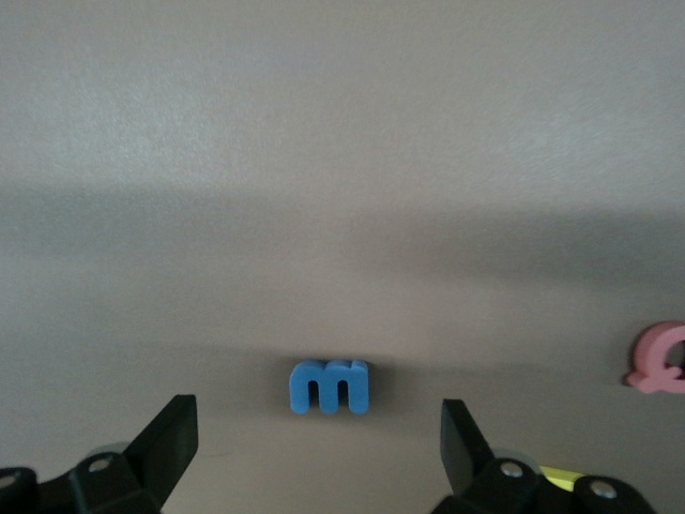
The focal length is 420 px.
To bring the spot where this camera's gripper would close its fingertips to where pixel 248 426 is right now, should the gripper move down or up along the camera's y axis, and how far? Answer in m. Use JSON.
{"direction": "down", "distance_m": 0.020}

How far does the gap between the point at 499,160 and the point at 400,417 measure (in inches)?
5.00

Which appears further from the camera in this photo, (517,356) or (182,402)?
(517,356)

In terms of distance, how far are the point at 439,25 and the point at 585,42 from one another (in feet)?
0.20

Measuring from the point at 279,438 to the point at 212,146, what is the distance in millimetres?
143

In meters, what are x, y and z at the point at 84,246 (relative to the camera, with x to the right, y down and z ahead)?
(-0.123, -0.007, 0.194)

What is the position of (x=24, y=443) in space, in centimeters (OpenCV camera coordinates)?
(-16.7, 9.5, 21.4)

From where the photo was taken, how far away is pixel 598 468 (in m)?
0.20

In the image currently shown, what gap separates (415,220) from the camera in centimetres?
18.3

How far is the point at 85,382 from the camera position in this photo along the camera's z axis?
0.676 feet

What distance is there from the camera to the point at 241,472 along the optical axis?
0.690 feet

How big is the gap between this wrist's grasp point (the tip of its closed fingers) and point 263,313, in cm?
5.6

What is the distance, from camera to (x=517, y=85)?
0.561ft

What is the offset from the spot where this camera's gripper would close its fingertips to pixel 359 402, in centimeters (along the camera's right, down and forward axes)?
(1.6, 0.3, 2.8)

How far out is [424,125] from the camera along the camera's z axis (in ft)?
0.58

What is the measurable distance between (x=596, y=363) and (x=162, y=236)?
0.21 meters

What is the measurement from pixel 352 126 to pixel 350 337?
9.5cm

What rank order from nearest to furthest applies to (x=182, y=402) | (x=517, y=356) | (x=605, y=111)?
(x=182, y=402)
(x=605, y=111)
(x=517, y=356)

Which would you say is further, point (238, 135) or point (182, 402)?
point (238, 135)

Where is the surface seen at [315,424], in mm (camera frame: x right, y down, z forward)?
(-15, 80, 203)

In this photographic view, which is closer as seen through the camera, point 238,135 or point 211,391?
point 238,135

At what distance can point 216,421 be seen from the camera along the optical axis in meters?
0.21

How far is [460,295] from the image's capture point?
0.616 ft

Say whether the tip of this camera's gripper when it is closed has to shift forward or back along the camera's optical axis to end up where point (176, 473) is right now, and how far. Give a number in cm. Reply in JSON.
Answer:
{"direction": "back", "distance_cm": 3.2}

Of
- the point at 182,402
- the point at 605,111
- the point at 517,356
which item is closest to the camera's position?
the point at 182,402

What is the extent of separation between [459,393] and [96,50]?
224mm

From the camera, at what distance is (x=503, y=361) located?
19.2 centimetres
